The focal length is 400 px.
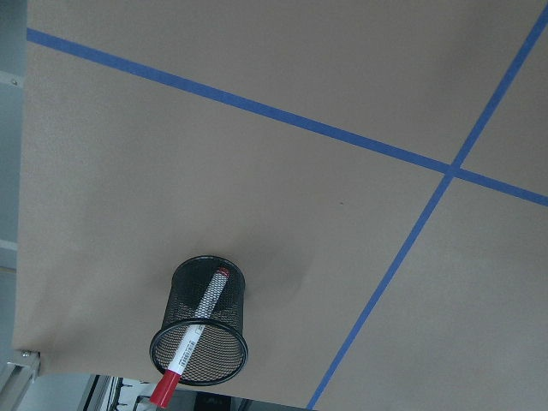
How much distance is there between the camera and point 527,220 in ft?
1.42

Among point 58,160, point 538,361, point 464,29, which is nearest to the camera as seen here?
point 464,29

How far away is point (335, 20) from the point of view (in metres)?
0.32

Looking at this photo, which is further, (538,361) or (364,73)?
(538,361)

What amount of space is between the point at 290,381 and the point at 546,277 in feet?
1.15

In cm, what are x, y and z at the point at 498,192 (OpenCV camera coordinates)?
(23.4, -1.6, 41.4)

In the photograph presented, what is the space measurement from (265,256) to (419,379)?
31.2 centimetres

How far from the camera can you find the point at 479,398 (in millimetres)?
593

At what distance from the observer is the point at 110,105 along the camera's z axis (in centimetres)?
35.1

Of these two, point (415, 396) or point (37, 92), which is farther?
point (415, 396)

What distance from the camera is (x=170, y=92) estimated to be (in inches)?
13.68

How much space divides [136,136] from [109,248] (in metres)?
0.14

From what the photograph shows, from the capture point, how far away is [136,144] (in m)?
0.37

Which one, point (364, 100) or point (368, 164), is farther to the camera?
point (368, 164)

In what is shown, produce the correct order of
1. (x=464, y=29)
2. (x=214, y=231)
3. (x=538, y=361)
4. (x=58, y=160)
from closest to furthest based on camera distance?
1. (x=464, y=29)
2. (x=58, y=160)
3. (x=214, y=231)
4. (x=538, y=361)

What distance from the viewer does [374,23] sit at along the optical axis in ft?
1.07

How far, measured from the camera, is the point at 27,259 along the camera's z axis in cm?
42.6

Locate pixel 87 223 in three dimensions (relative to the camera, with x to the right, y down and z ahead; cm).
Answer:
(-19.2, 1.7, 41.0)

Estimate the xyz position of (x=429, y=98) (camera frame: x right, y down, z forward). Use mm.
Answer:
(141, -99, 360)

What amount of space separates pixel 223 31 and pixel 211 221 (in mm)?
184

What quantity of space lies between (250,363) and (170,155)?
1.004 feet

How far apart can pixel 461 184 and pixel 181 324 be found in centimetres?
30.7

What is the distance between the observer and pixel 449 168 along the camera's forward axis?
15.64 inches
